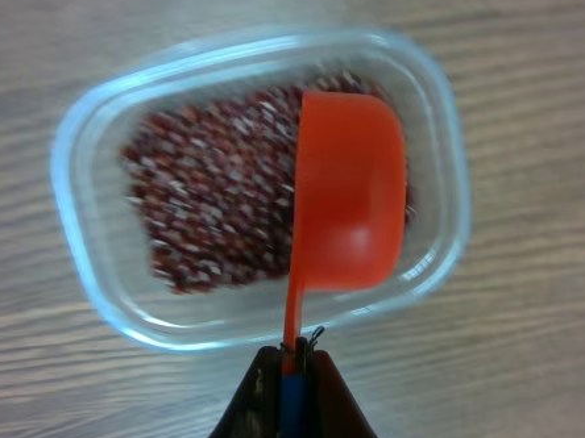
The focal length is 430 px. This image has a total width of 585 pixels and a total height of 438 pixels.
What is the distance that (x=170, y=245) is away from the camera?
20.6 cm

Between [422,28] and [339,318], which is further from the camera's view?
[339,318]

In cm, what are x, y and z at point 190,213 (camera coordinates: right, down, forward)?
(-4.8, -0.3, 20.5)

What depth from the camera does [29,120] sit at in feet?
0.744

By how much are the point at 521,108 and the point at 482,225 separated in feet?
0.230

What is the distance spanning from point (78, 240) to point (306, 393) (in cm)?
12.5

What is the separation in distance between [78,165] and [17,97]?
0.316 feet

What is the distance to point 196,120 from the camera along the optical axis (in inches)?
7.87

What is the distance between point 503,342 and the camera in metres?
0.264

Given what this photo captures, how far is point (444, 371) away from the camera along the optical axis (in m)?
0.266

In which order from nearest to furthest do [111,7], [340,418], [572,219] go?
1. [340,418]
2. [111,7]
3. [572,219]

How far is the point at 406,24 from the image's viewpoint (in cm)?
22.6

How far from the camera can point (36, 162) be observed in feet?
0.758

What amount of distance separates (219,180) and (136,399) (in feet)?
0.493

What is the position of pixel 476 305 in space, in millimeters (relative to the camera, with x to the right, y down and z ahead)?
(113, 53, 259)

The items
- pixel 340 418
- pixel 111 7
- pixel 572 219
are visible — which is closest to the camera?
pixel 340 418

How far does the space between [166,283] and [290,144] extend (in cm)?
8.9

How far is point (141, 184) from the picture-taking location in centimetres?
20.0

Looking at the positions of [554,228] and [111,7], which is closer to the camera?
[111,7]

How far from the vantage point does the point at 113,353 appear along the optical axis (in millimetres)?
253

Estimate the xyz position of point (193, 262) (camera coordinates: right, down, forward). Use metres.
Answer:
(-0.048, 0.021, 0.209)

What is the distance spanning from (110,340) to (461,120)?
0.238m
